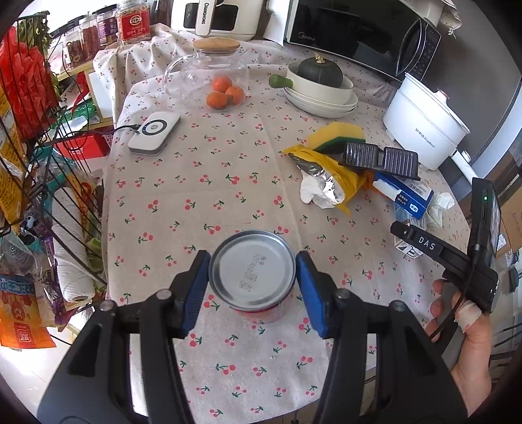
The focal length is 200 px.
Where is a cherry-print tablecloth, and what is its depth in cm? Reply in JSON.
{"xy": [202, 182], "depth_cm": 24.6}
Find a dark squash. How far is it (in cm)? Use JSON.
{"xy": [320, 73], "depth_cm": 31.9}
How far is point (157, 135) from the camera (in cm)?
26.2
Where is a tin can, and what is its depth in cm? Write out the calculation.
Pixel: (253, 270)
Edge pixels: (208, 271), (295, 271)
Size in the image = 295 − 208 = 87 px
Physical size ≈ 4.8 cm
Distance from the camera = focal length × physical size / size in the image = 200 × 4.8 / 87 = 11.0 cm
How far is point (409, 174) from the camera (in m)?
0.178
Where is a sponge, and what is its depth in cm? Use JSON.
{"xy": [339, 135], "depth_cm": 24.0}
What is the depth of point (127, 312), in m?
0.065
